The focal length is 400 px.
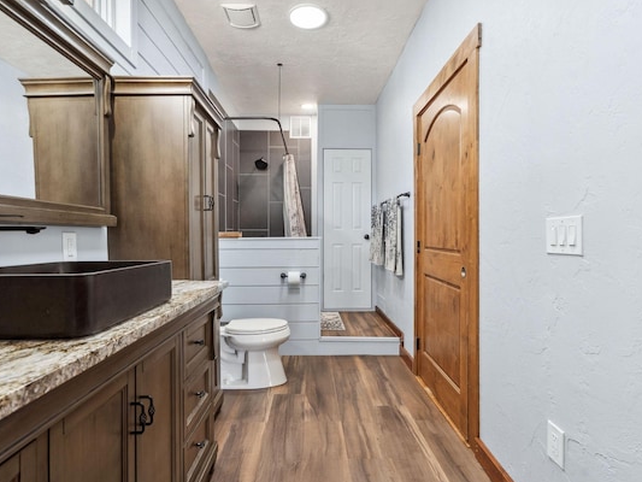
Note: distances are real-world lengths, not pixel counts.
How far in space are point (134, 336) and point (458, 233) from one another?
173 centimetres

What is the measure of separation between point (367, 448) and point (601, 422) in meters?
1.15

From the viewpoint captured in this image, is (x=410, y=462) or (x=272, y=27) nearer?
(x=410, y=462)

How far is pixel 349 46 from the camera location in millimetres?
3266

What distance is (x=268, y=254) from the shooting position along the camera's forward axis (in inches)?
134

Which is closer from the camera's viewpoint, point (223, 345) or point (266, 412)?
point (266, 412)

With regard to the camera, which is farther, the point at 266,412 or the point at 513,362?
the point at 266,412

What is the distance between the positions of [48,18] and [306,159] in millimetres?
3785

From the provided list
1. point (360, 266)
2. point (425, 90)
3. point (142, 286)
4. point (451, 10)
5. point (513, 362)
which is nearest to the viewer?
point (142, 286)

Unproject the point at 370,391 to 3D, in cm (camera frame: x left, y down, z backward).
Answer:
(-33, 102, -269)

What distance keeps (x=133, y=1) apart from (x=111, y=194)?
105 cm

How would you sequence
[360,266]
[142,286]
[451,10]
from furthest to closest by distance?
[360,266] > [451,10] > [142,286]

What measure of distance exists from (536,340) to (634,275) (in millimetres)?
515

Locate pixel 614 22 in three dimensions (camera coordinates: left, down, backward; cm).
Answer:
(-75, -56, -103)

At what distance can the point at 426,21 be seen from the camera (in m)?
2.67

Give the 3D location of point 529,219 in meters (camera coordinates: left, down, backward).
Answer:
(-0.75, -0.08, -1.45)

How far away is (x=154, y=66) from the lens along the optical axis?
2.36m

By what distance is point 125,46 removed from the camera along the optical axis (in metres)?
1.97

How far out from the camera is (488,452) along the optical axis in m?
1.75

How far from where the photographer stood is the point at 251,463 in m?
1.83

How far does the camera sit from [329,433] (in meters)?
2.11

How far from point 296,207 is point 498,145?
3014 mm

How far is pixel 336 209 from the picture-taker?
478 cm
